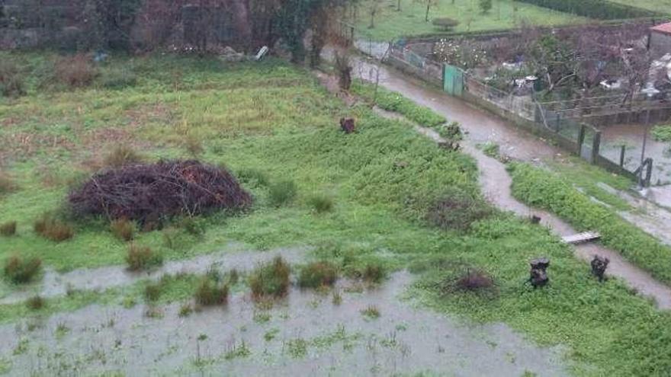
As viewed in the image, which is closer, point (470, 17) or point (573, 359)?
point (573, 359)

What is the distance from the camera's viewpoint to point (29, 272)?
1500cm

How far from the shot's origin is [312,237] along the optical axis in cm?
1680

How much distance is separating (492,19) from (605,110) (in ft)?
54.1

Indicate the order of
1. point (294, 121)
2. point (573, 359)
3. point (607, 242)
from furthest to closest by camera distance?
point (294, 121) > point (607, 242) > point (573, 359)

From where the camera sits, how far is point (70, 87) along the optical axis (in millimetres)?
26797

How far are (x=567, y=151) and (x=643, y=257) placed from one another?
6493 mm

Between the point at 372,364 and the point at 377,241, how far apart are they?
14.2 feet

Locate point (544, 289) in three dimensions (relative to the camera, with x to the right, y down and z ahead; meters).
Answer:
(3.50, 1.70, 14.48)

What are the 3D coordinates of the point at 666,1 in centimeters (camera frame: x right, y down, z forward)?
(1629, -922, 4238)

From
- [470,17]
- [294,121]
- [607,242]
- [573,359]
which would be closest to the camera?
[573,359]

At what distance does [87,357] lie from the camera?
41.6 ft

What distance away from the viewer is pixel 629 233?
53.7 feet

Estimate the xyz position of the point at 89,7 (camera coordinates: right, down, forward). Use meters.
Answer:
(-8.57, -6.30, 30.03)

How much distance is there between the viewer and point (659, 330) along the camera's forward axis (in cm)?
1310

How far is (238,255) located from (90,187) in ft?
12.1

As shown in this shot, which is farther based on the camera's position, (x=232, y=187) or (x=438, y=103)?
(x=438, y=103)

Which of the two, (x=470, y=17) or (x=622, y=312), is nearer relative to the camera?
(x=622, y=312)

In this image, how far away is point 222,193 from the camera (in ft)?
58.5

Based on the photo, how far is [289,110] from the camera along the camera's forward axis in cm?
2492

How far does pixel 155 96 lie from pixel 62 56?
18.5 ft

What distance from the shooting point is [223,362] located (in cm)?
1262

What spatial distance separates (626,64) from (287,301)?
15.9m
